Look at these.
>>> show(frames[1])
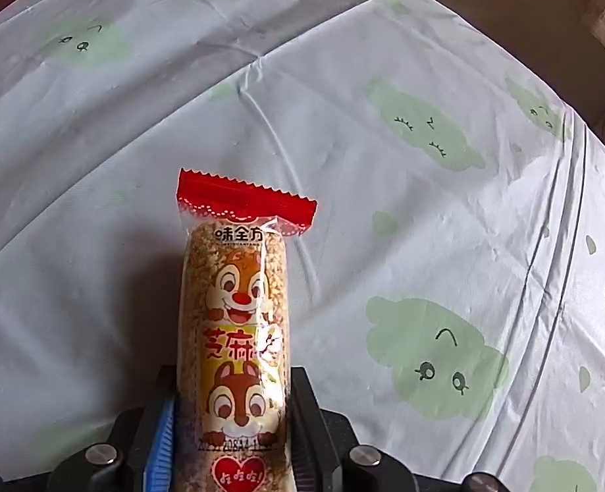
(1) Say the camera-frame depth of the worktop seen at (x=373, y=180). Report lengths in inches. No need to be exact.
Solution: Approximately 7 inches
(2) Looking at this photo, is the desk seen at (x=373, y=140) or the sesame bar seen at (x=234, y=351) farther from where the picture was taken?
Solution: The desk
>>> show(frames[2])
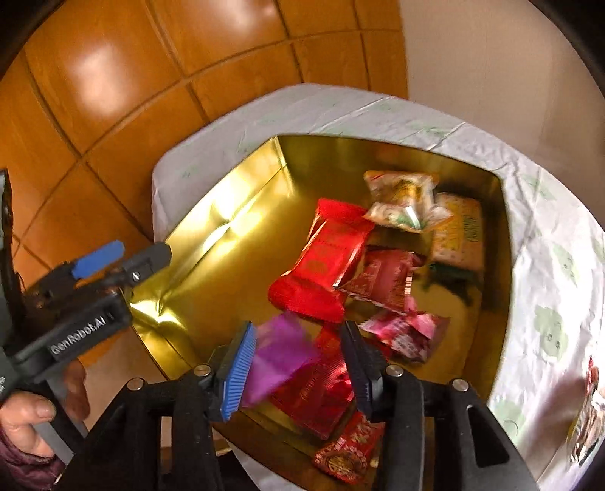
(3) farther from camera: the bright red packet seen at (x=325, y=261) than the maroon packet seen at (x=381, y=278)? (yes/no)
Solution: Yes
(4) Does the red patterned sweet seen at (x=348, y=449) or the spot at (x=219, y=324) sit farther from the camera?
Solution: The spot at (x=219, y=324)
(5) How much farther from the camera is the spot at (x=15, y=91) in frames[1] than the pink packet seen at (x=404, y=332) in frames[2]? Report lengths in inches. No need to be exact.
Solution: 1 inch
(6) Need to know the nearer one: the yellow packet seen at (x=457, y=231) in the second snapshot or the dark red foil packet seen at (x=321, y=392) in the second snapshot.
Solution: The dark red foil packet
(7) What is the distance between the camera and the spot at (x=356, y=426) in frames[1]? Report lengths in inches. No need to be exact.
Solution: Approximately 5 inches
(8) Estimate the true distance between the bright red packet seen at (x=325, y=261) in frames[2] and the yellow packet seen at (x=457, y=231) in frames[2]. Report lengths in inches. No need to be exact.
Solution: Approximately 5 inches
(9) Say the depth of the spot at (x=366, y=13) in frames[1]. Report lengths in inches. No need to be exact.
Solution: Approximately 10 inches
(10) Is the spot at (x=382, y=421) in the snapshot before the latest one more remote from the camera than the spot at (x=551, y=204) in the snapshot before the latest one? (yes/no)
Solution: No
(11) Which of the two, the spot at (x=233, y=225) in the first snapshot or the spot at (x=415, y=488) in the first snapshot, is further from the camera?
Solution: The spot at (x=233, y=225) in the first snapshot
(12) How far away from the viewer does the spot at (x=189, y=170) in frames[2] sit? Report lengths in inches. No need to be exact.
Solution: Approximately 15 inches
